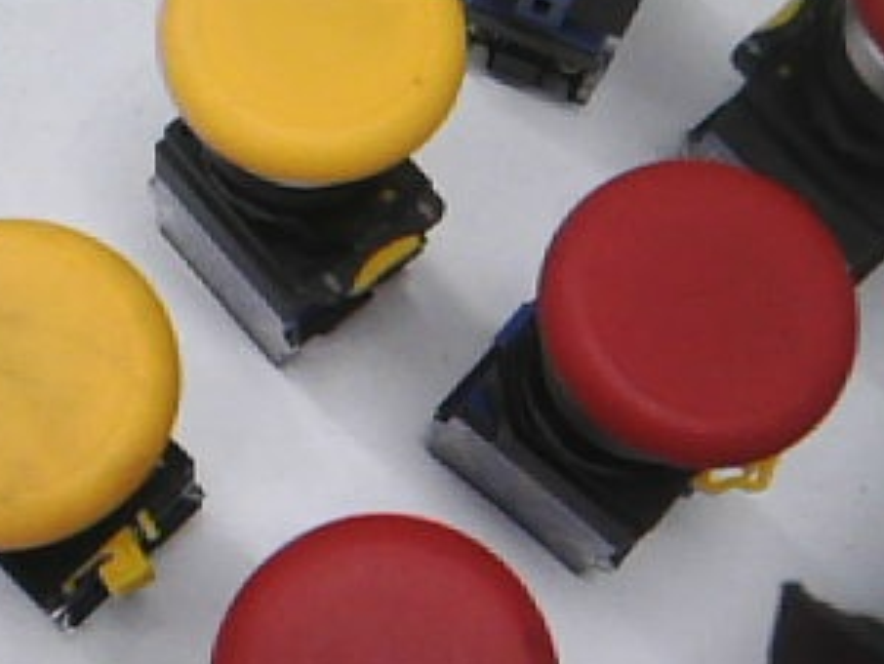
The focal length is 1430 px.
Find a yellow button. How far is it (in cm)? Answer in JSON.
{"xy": [10, 361], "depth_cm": 16.0}
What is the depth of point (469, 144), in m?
0.256
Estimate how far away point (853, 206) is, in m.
0.221
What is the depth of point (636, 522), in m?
0.204
